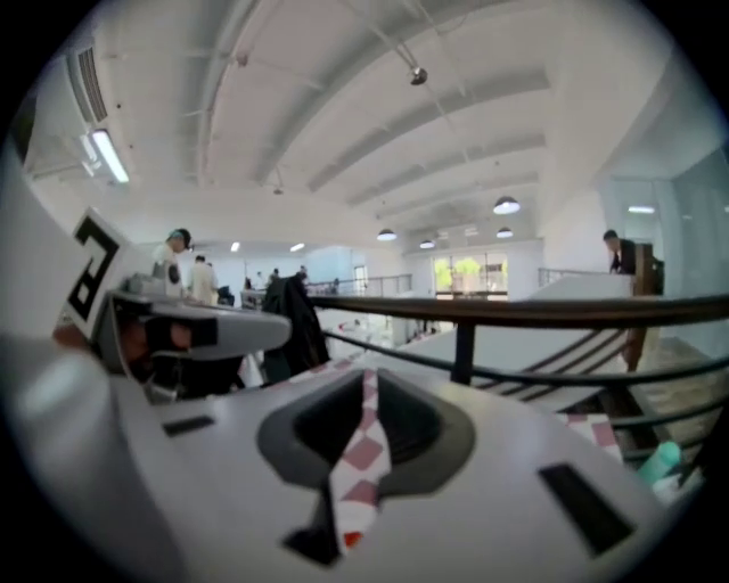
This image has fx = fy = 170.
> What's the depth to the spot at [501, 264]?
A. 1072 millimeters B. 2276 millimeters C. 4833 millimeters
C
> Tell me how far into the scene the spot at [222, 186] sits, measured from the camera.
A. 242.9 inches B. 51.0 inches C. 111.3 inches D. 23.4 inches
C
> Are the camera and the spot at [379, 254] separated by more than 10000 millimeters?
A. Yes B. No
B
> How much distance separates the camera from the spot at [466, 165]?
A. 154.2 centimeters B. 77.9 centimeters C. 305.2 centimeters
C
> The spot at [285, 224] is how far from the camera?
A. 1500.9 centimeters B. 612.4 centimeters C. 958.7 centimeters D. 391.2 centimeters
D
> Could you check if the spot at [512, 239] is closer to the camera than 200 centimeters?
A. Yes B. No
B
